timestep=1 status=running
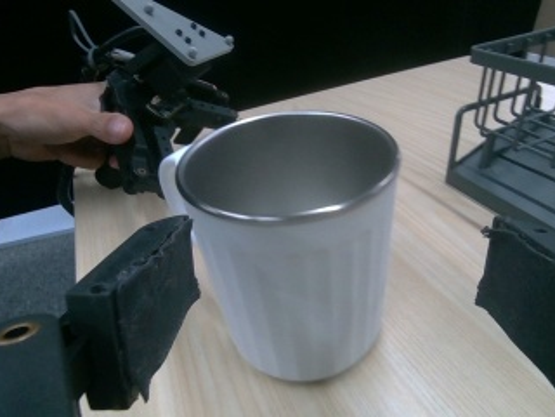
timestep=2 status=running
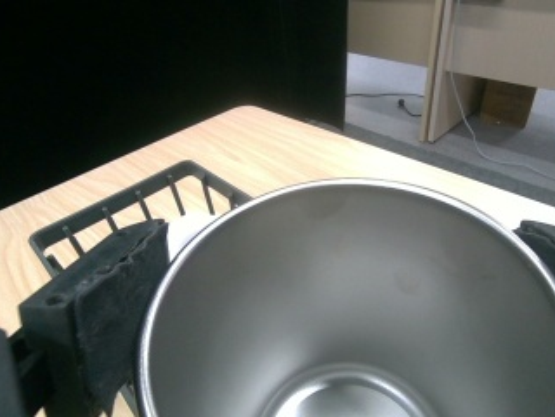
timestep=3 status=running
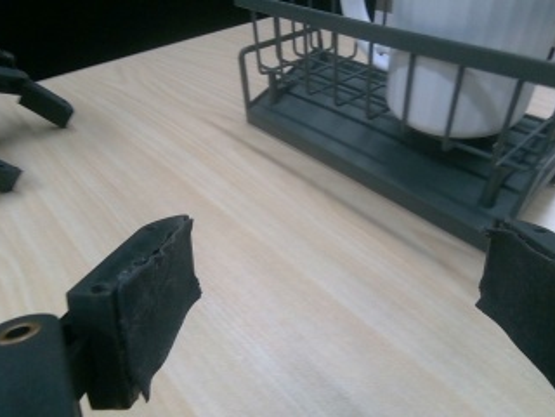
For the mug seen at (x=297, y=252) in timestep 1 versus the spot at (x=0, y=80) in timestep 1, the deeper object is the spot at (x=0, y=80) in timestep 1.
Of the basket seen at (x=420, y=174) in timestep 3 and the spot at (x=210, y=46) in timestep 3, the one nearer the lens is the basket seen at (x=420, y=174) in timestep 3.
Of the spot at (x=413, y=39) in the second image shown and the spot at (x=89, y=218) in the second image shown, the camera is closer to the spot at (x=89, y=218) in the second image shown.
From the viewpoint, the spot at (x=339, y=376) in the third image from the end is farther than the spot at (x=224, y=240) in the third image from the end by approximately 5.3 centimetres.
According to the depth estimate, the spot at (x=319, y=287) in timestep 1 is 13.9 centimetres from the camera.
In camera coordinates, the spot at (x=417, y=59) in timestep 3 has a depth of 18.7 centimetres.
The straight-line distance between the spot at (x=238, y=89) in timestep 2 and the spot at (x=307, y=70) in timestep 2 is 28.8 centimetres.
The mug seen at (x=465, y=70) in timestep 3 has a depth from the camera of 17.2 centimetres.
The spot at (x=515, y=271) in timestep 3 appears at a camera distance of 7.9 centimetres.
